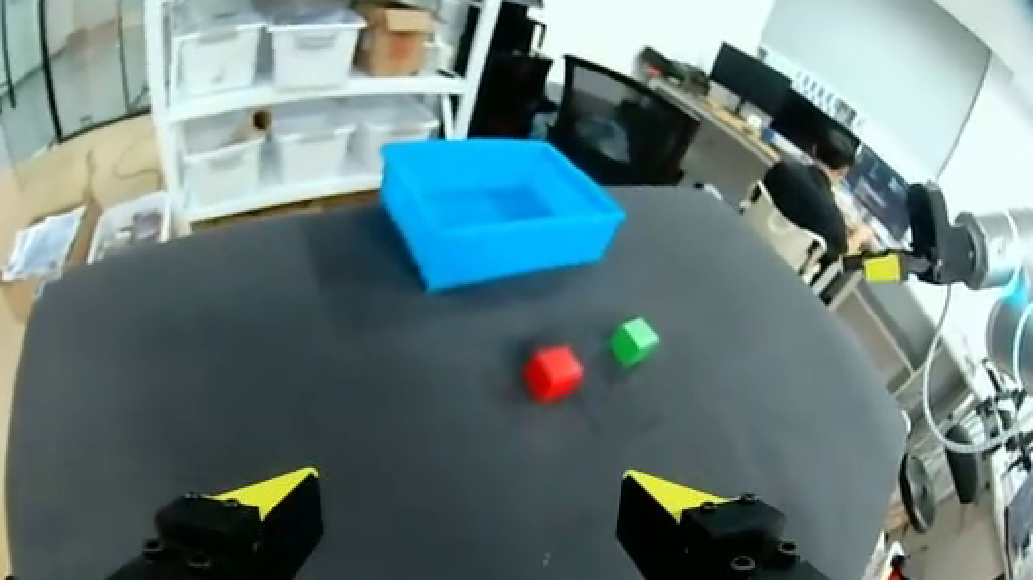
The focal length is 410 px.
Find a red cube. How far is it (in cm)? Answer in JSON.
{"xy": [553, 371], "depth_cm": 31.1}
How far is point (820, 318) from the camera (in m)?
0.563
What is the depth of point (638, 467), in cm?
30.3
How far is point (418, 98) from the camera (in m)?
1.629
